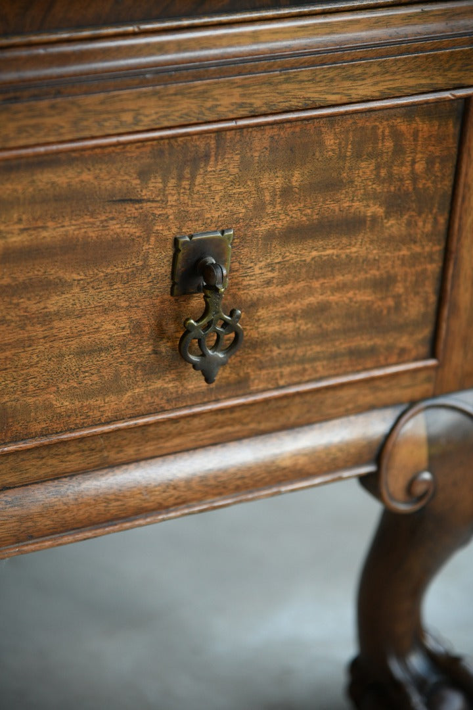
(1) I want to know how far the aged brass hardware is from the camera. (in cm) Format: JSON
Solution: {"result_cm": 61.8}
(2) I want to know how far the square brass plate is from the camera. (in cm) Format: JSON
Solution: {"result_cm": 62.4}
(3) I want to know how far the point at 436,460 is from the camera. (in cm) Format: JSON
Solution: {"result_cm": 73.8}
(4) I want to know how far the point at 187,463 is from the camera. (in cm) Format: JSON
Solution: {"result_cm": 68.0}
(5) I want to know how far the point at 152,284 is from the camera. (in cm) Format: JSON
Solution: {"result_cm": 62.5}
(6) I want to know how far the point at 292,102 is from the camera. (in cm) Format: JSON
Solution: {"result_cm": 61.1}
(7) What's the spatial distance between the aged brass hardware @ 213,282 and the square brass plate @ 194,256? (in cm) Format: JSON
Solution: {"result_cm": 1.7}
